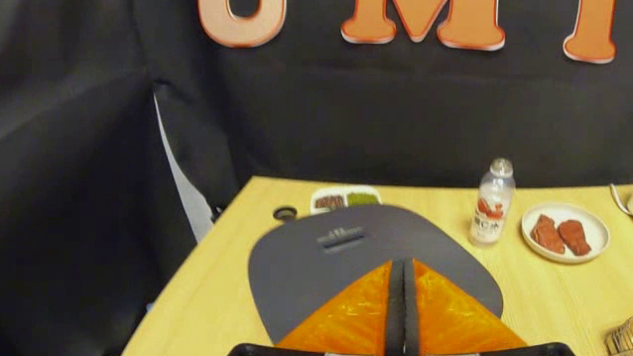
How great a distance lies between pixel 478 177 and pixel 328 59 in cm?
51.3

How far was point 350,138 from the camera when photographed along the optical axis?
80.1cm

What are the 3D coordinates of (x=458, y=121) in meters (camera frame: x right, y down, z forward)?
(0.332, -0.148, 0.677)

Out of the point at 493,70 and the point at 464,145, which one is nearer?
the point at 493,70

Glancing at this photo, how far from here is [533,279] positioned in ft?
1.45

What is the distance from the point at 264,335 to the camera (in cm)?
44.9

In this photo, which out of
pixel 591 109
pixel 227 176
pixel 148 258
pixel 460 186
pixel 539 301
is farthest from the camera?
pixel 227 176

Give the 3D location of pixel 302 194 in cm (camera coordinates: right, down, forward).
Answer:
(-3.9, 5.1, 83.1)

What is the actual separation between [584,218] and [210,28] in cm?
106.9

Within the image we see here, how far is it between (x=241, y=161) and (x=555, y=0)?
105.6 centimetres

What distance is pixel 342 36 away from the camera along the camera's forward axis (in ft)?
2.11

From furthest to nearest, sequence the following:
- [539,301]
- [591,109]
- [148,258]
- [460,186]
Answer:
[148,258]
[460,186]
[591,109]
[539,301]

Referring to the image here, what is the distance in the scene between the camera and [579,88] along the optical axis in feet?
1.70

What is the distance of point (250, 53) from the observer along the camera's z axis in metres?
0.75

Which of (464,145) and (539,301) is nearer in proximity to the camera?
(539,301)

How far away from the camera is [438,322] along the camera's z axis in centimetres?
9.7

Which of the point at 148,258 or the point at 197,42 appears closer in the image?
the point at 197,42

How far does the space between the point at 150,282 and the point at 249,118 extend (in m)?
0.72

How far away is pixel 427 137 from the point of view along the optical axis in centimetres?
72.9

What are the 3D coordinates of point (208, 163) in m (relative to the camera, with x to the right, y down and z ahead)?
(-0.388, -0.048, 1.093)

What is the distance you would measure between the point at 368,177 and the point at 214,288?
1.708 ft

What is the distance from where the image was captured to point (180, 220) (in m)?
1.13

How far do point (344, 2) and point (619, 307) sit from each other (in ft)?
2.90
